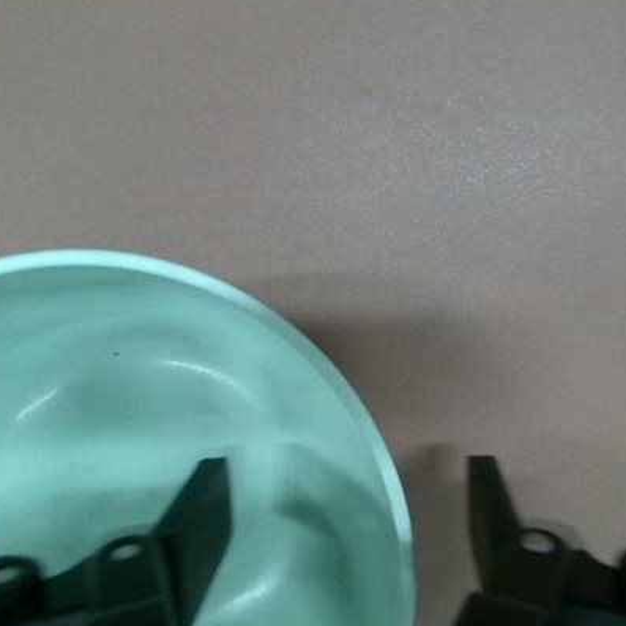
- Which way is the green bowl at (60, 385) from the fingertips, left or right, and how far?
- Left: 7.4 cm
- How far into the scene is the green bowl, counting from the camera?
- 15.6 cm
- Vertical misalignment, gripper frame, to the green bowl: how much and which way?
- Up: 2.9 cm
